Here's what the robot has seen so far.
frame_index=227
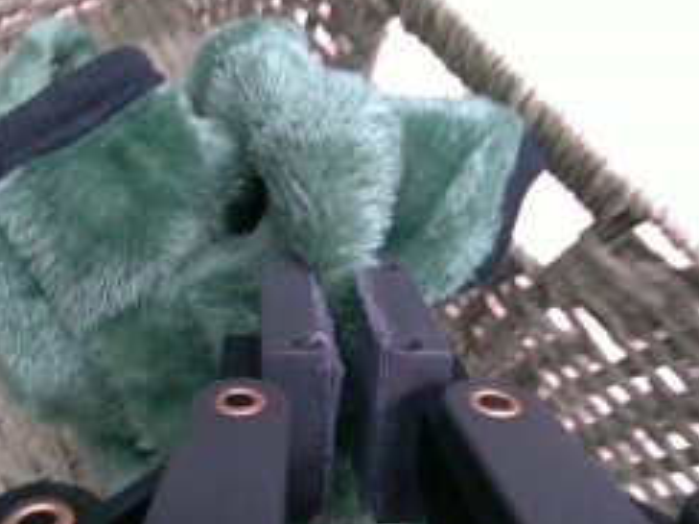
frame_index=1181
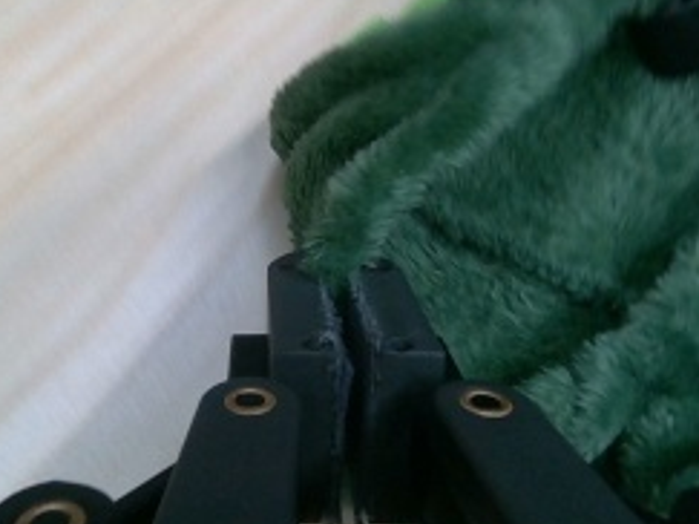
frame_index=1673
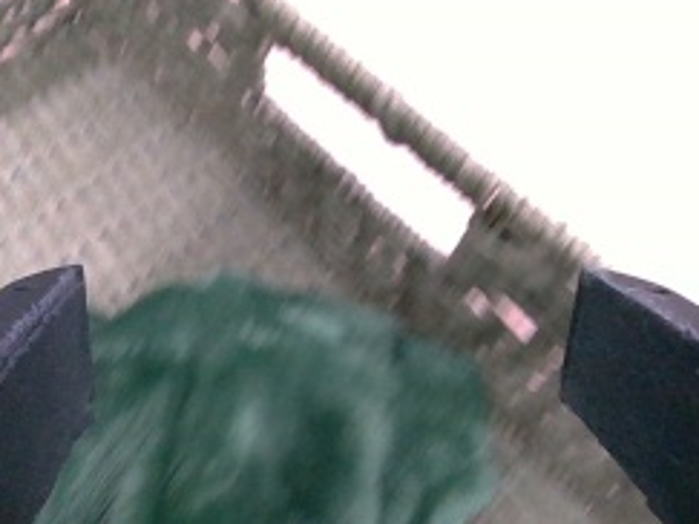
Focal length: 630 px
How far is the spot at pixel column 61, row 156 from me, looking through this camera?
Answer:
Around 26.7 centimetres.
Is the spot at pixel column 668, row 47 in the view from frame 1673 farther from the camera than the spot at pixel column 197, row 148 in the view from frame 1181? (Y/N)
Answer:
Y.
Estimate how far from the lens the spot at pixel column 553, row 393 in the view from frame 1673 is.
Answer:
Around 19.5 centimetres.
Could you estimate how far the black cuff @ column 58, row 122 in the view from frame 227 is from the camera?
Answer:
Around 11.2 centimetres.
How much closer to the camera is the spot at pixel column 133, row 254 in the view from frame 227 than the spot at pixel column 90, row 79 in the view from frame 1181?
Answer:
4.3 centimetres.
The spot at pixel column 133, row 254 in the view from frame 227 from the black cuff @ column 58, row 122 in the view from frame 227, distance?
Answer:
Around 2.9 centimetres.
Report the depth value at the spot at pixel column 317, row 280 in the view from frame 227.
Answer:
Around 10.6 centimetres.
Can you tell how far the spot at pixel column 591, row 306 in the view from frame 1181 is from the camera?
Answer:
Around 12.0 centimetres.
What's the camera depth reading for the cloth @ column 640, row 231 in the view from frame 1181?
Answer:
Around 12.6 centimetres.
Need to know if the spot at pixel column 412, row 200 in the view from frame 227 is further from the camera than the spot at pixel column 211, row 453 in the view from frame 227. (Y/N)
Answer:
Y.
